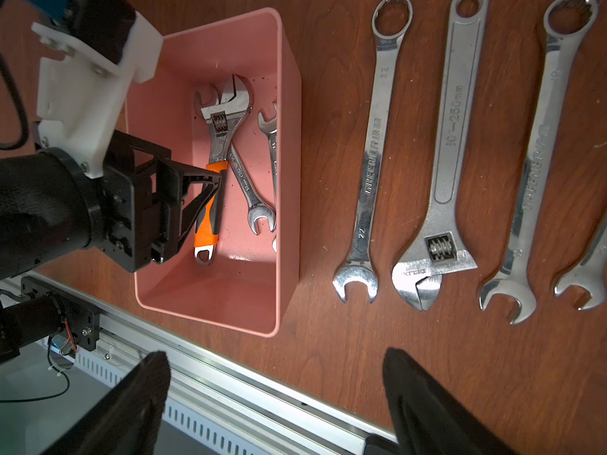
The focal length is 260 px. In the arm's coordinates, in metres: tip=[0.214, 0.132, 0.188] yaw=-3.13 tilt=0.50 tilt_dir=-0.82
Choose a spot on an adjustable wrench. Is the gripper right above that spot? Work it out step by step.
Adjustable wrench: at (438, 254)
Spot straight below the gripper: (345, 257)
Gap right in the image ≈ 0.079 m
Gap up in the image ≈ 0.011 m
Image right, in the arm's axes = (cos(yaw), sin(yaw)) = (cos(-3.13), sin(-3.13)) = (-1.000, -0.012)
Image up, in the arm's axes = (-sin(yaw), cos(yaw)) = (0.012, -1.000)
Move = gap right × image right + gap up × image up = 0.079 × (-1.000, -0.012) + 0.011 × (0.012, -1.000) = (-0.079, -0.012) m
Target = tip + move = (0.214, 0.132) + (-0.079, -0.012) = (0.135, 0.120) m
Length of the move = √((-0.079)² + (-0.012)²) = 0.080 m
Lined up (within 0.02 m)? 0.080 ≥ 0.02, so no
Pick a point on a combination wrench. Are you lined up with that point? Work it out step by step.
Combination wrench: at (260, 210)
Spot straight below the gripper: (345, 257)
Gap right in the image ≈ -0.094 m
Gap up in the image ≈ 0.042 m
Image right, in the arm's axes = (cos(yaw), sin(yaw)) = (cos(-3.13), sin(-3.13)) = (-1.000, -0.012)
Image up, in the arm's axes = (-sin(yaw), cos(yaw)) = (0.012, -1.000)
Move = gap right × image right + gap up × image up = -0.094 × (-1.000, -0.012) + 0.042 × (0.012, -1.000) = (0.095, -0.041) m
Target = tip + move = (0.214, 0.132) + (0.095, -0.041) = (0.309, 0.091) m
Length of the move = √(0.095² + (-0.041)²) = 0.103 m
Lined up (within 0.02 m)? 0.103 ≥ 0.02, so no
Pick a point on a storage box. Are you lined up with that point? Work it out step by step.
Storage box: at (237, 293)
Spot straight below the gripper: (345, 257)
Gap right in the image ≈ -0.106 m
Gap up in the image ≈ -0.038 m
Image right, in the arm's axes = (cos(yaw), sin(yaw)) = (cos(-3.13), sin(-3.13)) = (-1.000, -0.012)
Image up, in the arm's axes = (-sin(yaw), cos(yaw)) = (0.012, -1.000)
Move = gap right × image right + gap up × image up = -0.106 × (-1.000, -0.012) + (-0.038) × (0.012, -1.000) = (0.106, 0.039) m
Target = tip + move = (0.214, 0.132) + (0.106, 0.039) = (0.320, 0.171) m
Length of the move = √(0.106² + 0.039²) = 0.113 m
Lined up (within 0.02 m)? 0.113 ≥ 0.02, so no
